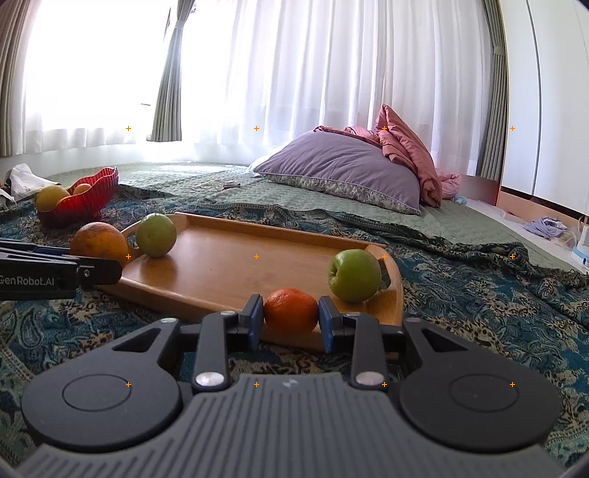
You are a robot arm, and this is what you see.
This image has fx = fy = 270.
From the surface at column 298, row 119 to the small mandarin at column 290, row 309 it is 170 cm.
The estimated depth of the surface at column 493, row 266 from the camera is 42 cm.
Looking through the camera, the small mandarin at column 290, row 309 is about 13 cm away.
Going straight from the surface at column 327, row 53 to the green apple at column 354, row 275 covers 166 cm.
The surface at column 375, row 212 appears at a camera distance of 78 cm.
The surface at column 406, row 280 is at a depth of 36 cm.
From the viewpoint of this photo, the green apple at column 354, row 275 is 27 cm away.
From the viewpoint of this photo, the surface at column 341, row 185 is 95 cm away.
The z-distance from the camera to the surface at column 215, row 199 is 73 cm.
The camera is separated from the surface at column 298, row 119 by 164 cm.
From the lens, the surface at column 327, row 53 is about 144 cm away.
